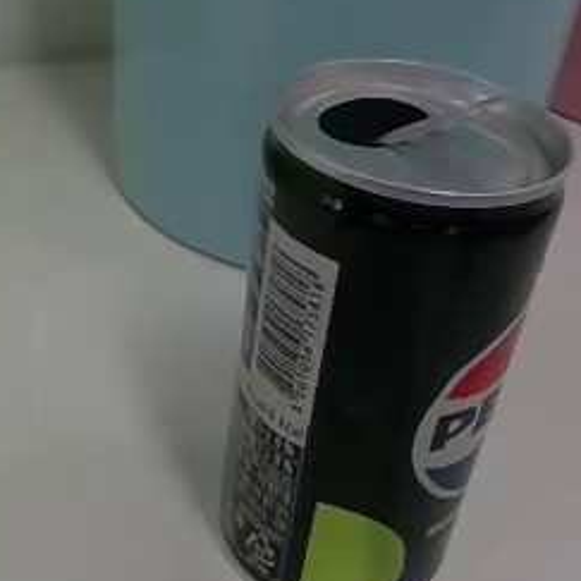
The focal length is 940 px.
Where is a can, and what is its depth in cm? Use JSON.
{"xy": [398, 254], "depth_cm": 14.6}
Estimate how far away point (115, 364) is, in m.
0.256
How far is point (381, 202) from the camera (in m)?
0.143
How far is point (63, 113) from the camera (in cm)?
38.2
